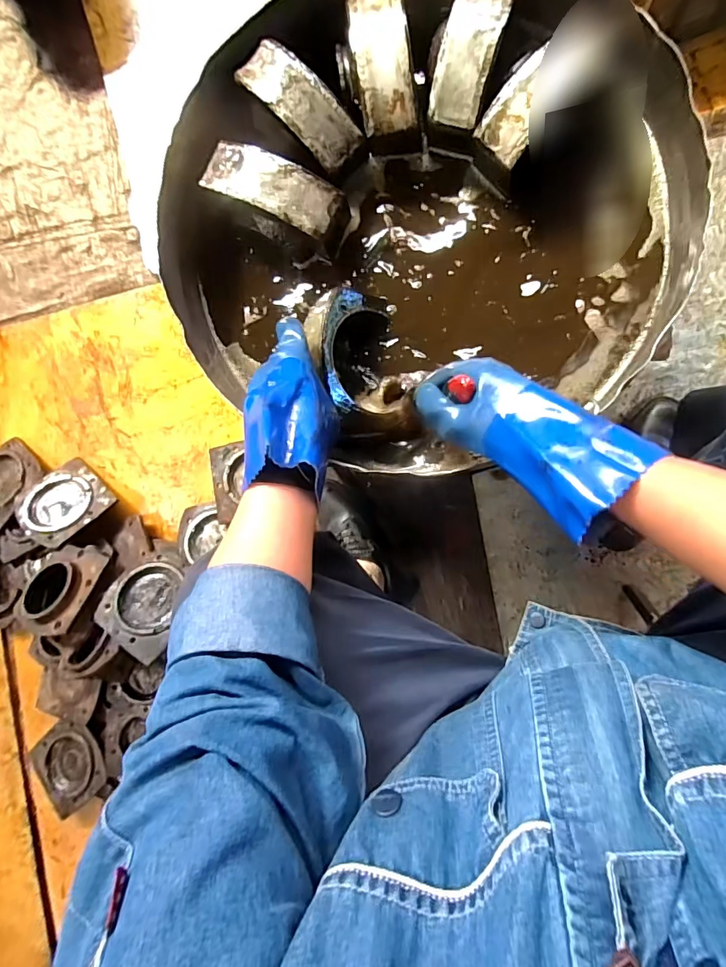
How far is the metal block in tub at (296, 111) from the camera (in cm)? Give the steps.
Edges: (252, 55), (352, 156)
True span ≈ 16.5 cm
Apparent span = √((352 − 252)² + (156 − 55)²) = 142 px
Focal length ≈ 460 px
Depth = focal length × true span ÷ apparent span = 460 × 16.5 ÷ 142 = 53.5 cm
